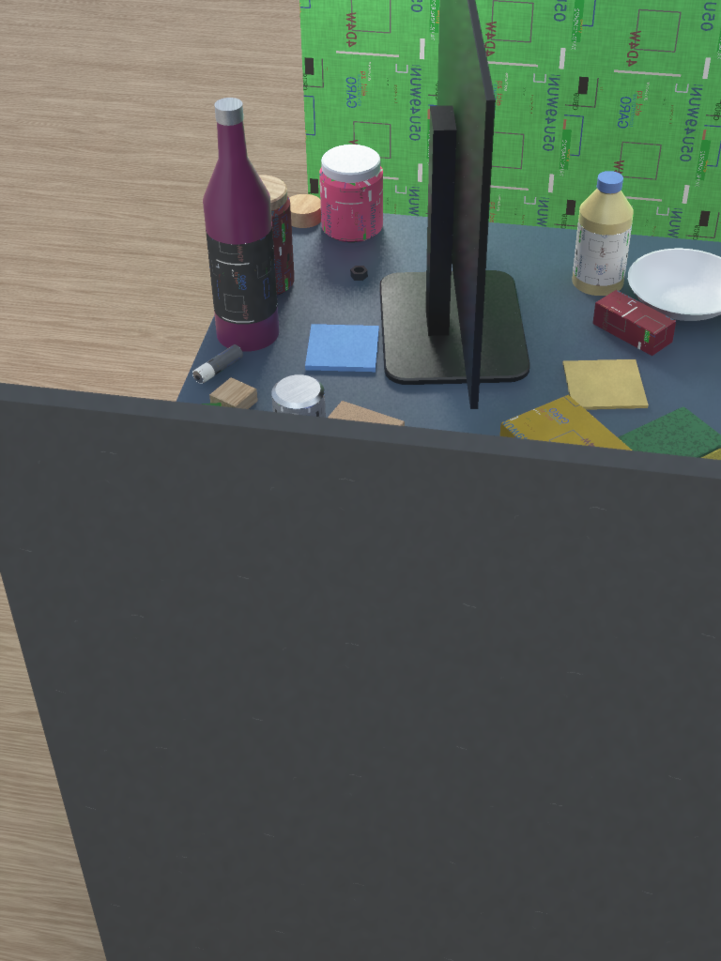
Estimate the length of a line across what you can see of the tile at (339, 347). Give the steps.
Real span ≈ 8.2 cm
Endpoints: (308, 347), (377, 348)
Span in the image = √((377 - 308)² + (348 - 347)²) = 69 px
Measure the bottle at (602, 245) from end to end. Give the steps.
Real span ≈ 15.5 cm
Endpoints: (597, 295), (610, 171)
Span in the image = √((610 - 597)² + (295 - 171)²) = 125 px
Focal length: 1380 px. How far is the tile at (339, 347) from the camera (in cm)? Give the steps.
Distance from the camera = focal length · real span / span in the image = 1380 · 8.2 / 69 = 164.0 cm
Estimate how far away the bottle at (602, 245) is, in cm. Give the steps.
Distance from the camera = focal length · real span / span in the image = 1380 · 15.5 / 125 = 171.1 cm
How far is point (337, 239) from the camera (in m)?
1.822
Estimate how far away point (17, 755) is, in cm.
196.1
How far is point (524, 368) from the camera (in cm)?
160.1
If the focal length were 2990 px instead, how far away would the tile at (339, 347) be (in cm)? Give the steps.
Distance from the camera = focal length · real span / span in the image = 2990 · 8.2 / 69 = 355.3 cm
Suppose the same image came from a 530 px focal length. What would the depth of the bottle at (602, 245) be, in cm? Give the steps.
Distance from the camera = focal length · real span / span in the image = 530 · 15.5 / 125 = 65.7 cm
